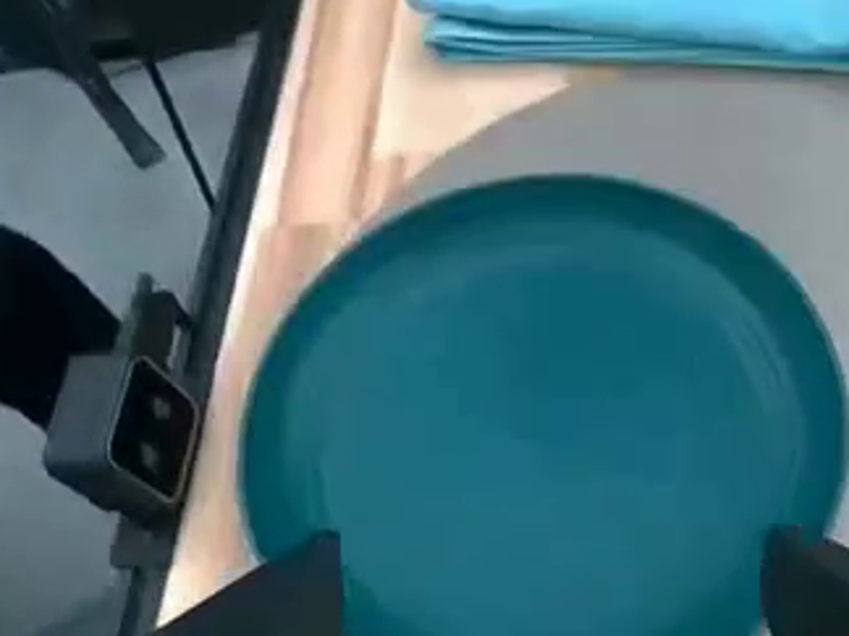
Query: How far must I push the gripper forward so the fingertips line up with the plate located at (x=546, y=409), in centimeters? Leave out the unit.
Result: 18.8
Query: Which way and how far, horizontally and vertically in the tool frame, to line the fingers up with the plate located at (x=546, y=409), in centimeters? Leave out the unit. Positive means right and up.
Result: (1.5, -4.9)
